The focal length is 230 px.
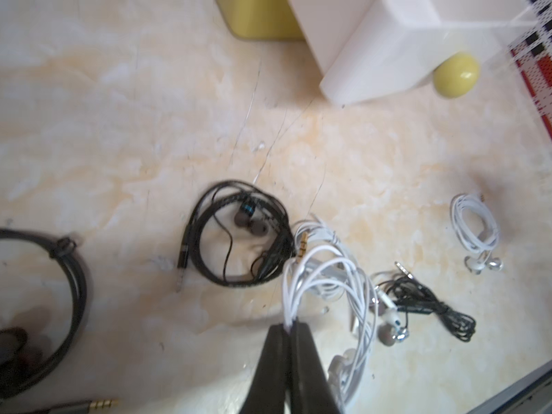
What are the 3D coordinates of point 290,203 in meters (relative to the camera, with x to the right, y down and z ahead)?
(0.013, -0.003, 0.206)

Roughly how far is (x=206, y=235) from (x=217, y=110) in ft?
0.341

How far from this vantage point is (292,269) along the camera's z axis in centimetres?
11.1

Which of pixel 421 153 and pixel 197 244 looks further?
pixel 421 153

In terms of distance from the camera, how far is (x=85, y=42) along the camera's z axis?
0.606ft

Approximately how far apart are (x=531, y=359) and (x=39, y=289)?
45.8cm

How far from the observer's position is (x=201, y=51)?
0.714ft

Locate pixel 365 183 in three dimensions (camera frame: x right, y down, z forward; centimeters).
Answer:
(9.6, -2.3, 24.2)

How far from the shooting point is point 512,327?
25.7cm

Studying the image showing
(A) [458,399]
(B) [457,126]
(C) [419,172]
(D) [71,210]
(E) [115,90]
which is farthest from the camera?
(B) [457,126]

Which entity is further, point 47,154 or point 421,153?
point 421,153

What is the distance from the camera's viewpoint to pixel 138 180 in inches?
6.71

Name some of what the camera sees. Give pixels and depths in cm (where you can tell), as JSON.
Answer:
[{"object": "black coil", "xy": [235, 237], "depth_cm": 18.2}, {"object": "desk", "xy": [96, 125], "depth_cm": 17.1}, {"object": "open drawer", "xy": [382, 53], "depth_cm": 11.8}, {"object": "white earphones", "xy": [325, 276]}]

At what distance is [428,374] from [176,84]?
327 mm

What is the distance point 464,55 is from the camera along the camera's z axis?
6.20 inches

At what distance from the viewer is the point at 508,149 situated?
37.0 centimetres

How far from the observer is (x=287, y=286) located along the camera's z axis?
0.103 metres

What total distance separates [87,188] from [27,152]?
39 mm
